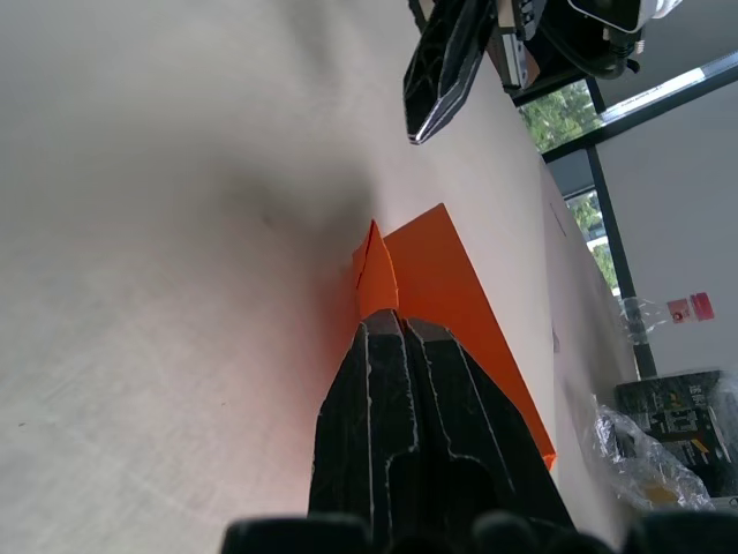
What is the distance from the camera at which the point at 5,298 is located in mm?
102

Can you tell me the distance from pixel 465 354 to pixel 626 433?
39.5 centimetres

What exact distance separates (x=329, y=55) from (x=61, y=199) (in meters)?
0.187

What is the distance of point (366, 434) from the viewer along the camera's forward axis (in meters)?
0.060

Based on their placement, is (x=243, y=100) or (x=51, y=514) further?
(x=243, y=100)

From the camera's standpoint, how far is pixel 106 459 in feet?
0.359

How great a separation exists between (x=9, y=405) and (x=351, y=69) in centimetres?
24.4

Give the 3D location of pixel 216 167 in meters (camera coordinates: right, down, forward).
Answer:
(-0.057, -0.039, 0.166)

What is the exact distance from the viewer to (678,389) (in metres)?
0.469

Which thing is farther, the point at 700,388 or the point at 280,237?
the point at 700,388

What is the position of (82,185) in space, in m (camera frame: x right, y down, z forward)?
(-0.080, -0.025, 0.125)

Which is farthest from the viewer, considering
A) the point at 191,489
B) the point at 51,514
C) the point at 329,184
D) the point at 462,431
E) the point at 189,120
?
the point at 329,184

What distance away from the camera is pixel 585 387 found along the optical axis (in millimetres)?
470

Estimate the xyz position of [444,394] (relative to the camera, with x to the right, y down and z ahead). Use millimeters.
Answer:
(11, 18, 66)

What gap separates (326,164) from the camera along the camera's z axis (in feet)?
0.738

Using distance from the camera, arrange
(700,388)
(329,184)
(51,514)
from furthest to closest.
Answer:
(700,388) > (329,184) > (51,514)

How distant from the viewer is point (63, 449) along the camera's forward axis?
10.3cm

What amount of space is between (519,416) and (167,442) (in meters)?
0.099

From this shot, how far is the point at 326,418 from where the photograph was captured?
0.067 meters

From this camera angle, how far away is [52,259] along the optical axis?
0.113 m

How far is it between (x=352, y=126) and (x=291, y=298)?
0.125 meters
